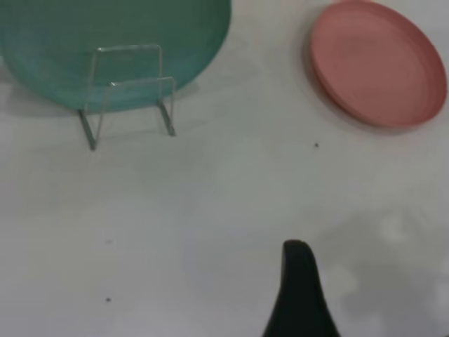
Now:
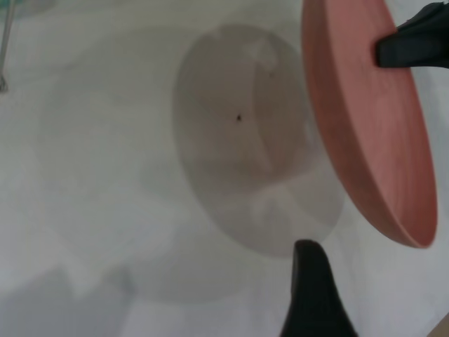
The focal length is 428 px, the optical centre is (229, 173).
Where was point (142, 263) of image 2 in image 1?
[246, 235]
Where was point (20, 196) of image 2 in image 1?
[179, 192]
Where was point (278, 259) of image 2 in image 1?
[349, 245]
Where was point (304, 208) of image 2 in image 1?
[374, 212]
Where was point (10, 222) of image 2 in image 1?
[174, 205]
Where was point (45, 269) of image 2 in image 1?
[191, 231]
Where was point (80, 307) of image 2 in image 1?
[210, 254]
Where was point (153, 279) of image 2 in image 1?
[254, 245]
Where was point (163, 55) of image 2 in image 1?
[260, 114]
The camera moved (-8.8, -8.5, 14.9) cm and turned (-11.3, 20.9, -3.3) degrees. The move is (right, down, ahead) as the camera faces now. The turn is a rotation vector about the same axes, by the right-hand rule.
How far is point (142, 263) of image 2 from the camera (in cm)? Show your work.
Match in image 1: (246, 235)
Lens distortion: small
Corrected for the turn = (246, 235) rotated by (11.3, -20.9, 3.3) degrees = (84, 146)
Parallax in y = 146 - 263 = -117 px
Pixels from centre = 146 - 173 = -27 px
Depth = (focal length × move down - pixels from centre × move ahead) / parallax = (428 × (-8.5) - (-27) × 14.9) / (-117) = (-3638 - (-402.3)) / (-117) = -3235.7 / (-117) = 27.7 cm
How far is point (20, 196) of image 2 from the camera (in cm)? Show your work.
Match in image 1: (179, 192)
Lens distortion: small
Corrected for the turn = (179, 192) rotated by (11.3, -20.9, 3.3) degrees = (5, 95)
Parallax in y = 95 - 196 = -101 px
Pixels from centre = 95 - 173 = -78 px
Depth = (focal length × move down - pixels from centre × move ahead) / parallax = (428 × (-8.5) - (-78) × 14.9) / (-101) = (-3638 - (-1162.2)) / (-101) = -2475.8 / (-101) = 24.5 cm
